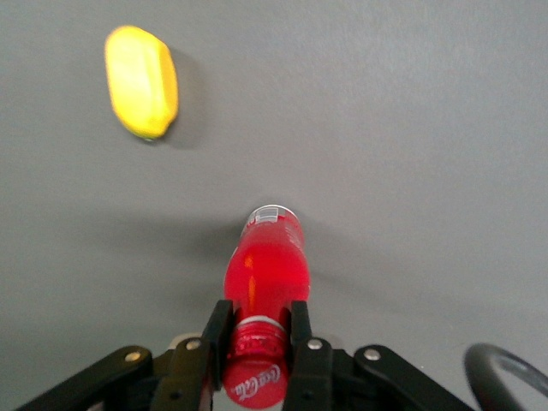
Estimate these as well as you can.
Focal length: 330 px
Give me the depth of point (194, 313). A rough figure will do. 33 centimetres
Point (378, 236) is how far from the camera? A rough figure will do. 31 centimetres
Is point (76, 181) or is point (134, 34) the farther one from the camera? point (76, 181)
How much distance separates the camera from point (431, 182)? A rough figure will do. 30 centimetres
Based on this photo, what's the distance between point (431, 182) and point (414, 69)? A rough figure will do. 10 centimetres
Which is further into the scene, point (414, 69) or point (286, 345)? point (414, 69)
